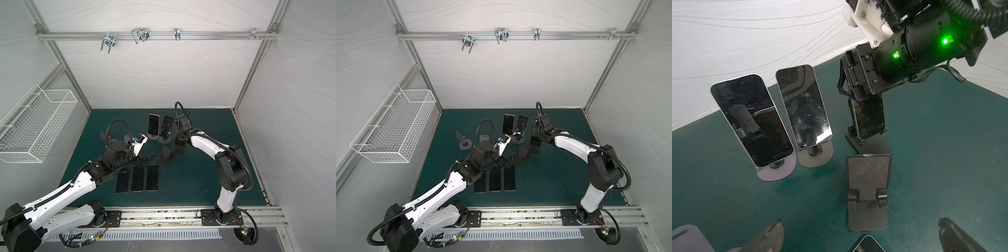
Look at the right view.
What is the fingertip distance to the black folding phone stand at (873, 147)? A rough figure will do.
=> 291 mm.
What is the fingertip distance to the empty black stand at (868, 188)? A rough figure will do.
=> 172 mm.
